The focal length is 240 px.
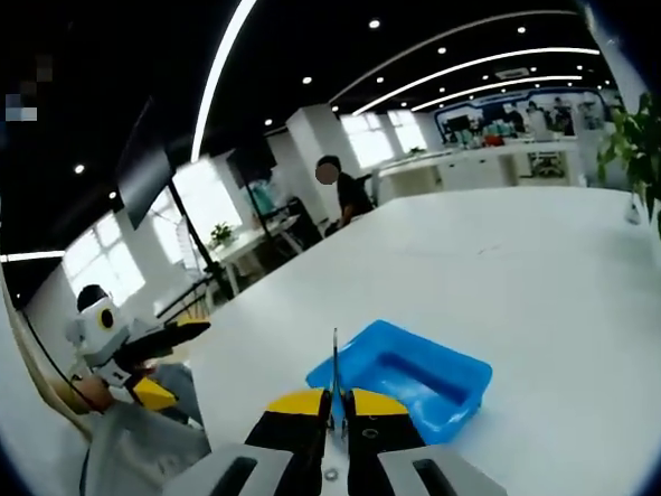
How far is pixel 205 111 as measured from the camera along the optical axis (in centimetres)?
213.4

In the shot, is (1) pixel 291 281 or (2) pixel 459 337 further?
(1) pixel 291 281

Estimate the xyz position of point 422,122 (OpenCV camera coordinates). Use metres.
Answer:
(2.578, -3.682, 5.766)

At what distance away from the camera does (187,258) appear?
0.892 m

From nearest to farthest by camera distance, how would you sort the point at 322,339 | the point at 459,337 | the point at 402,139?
the point at 459,337, the point at 322,339, the point at 402,139

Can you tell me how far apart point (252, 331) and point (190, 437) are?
0.976ft

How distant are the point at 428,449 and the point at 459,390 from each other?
199mm

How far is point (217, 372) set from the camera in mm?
393

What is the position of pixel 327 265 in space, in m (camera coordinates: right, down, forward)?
(-0.010, 0.053, 0.702)

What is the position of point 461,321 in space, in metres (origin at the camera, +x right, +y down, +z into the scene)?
(0.186, 0.101, 0.286)

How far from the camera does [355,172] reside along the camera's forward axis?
4209mm

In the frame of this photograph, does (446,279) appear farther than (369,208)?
No

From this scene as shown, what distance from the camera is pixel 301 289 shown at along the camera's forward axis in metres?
0.620

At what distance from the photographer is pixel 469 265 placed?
1.315 feet

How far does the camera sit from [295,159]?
181.94 inches

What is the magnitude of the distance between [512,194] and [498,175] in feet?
5.723

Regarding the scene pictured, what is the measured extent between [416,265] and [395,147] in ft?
19.750

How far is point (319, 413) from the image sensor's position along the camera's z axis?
71 millimetres

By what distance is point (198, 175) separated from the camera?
12.273 ft

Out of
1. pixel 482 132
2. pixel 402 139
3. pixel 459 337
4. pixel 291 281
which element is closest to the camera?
pixel 459 337

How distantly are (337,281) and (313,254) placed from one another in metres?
0.300

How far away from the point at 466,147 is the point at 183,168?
572.8 centimetres

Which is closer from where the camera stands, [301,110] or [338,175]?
[338,175]
